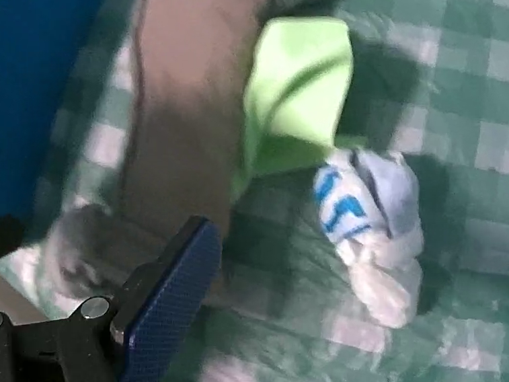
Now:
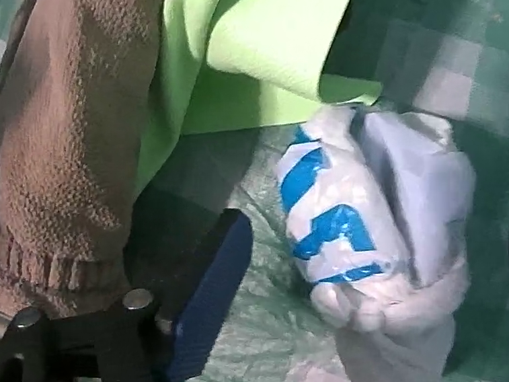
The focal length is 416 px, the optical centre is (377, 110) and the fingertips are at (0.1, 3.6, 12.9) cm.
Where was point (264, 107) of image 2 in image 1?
[301, 156]
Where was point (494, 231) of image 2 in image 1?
[443, 220]
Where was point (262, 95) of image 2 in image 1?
[300, 149]
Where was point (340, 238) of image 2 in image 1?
[348, 211]
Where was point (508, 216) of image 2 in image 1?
[449, 208]
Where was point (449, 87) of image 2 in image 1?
[408, 136]
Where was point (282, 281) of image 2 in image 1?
[317, 259]
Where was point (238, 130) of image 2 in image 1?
[285, 171]
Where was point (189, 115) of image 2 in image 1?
[253, 165]
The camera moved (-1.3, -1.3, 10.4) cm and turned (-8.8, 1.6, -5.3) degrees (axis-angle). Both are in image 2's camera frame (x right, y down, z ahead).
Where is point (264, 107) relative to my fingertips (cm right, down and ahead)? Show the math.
Same point in image 1: (301, 156)
Lens distortion: too large to triangulate
Depth by eye ≈ 14.5 cm
Right of the camera = (x − centre x) × depth / focal length = (264 − 377) × 14.5 / 416 = -3.9 cm
Down from the camera = (y − centre y) × depth / focal length = (107 − 110) × 14.5 / 416 = -0.1 cm
Offset = (right, down, depth) − fingertips = (-3.9, -0.1, 14.5) − (0.1, 3.6, 12.9) = (-4.0, -3.7, 1.6) cm
Between the fingers? no
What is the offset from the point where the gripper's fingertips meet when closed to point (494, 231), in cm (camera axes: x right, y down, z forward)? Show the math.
Same point in image 1: (443, 220)
Lens distortion: small
Corrected for the turn = (443, 220) rotated by (8.8, -1.6, 5.3) degrees = (422, 158)
Disparity in y = 158 − 231 = -73 px
Pixels from centre = 158 − 110 = 48 px
Depth = (focal length × move down − pixels from centre × move ahead) / disparity = (416 × (-1.3) − 48 × 10.4) / (-73) = (-540.8 − 499.2) / (-73) = -1040 / (-73) = 14.2 cm
Right of the camera ≈ 4.3 cm
Down from the camera ≈ 4.4 cm
Offset = (right, down, depth) − fingertips = (4.3, 4.4, 14.2) − (0.1, 3.6, 12.9) = (4.2, 0.8, 1.3) cm
Between the fingers? maybe
